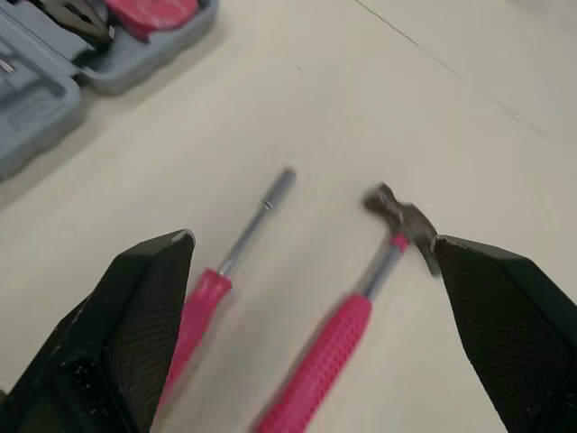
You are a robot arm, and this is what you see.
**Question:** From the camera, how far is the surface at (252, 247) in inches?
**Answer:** 8.3 in.

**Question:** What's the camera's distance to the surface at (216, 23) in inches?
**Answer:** 10.2 in.

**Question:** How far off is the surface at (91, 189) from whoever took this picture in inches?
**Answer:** 7.7 in.

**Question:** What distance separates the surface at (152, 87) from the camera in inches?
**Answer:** 9.0 in.

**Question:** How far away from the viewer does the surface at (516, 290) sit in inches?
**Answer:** 2.6 in.

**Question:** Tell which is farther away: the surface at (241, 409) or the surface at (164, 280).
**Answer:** The surface at (241, 409).

